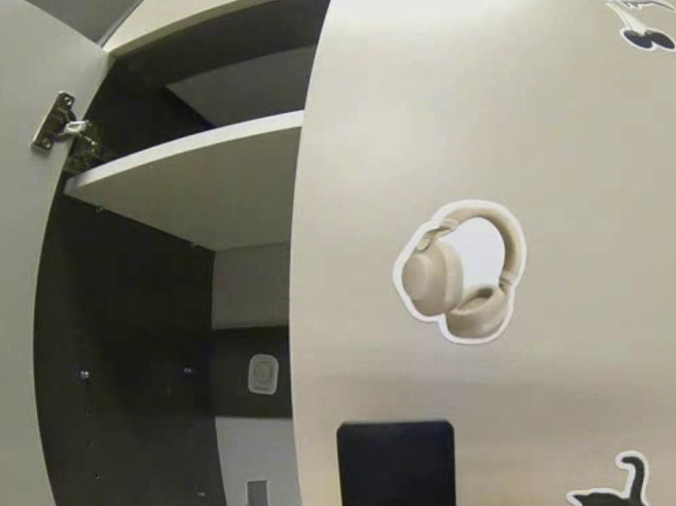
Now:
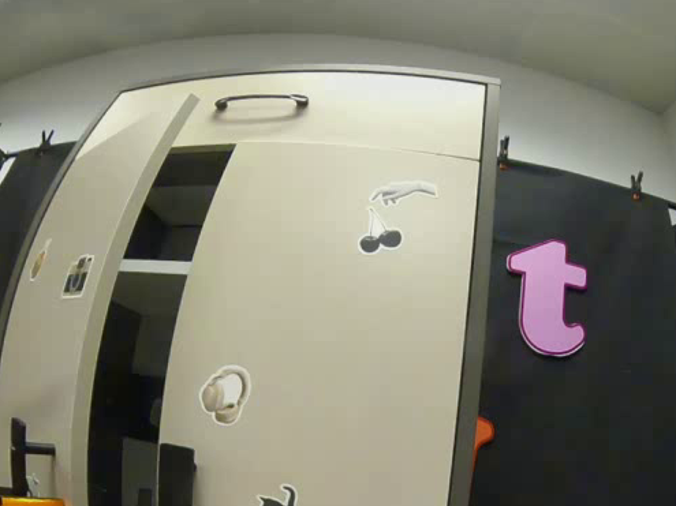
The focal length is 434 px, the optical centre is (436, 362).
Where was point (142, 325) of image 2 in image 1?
[219, 265]
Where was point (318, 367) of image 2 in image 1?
[647, 205]
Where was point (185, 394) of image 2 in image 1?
[364, 290]
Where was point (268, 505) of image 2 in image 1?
[595, 501]
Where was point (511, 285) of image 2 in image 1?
hidden
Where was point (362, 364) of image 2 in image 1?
out of view
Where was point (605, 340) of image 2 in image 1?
out of view
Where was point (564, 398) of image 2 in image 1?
out of view
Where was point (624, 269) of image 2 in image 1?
out of view
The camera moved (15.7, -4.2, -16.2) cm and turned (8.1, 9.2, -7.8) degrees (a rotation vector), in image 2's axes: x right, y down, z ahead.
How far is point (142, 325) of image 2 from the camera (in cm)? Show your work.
In image 1: (219, 265)
Lens distortion: too large to triangulate
Depth: about 60.6 cm
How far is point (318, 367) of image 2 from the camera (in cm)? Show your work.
In image 1: (647, 205)
Lens distortion: too large to triangulate
Depth: about 32.9 cm
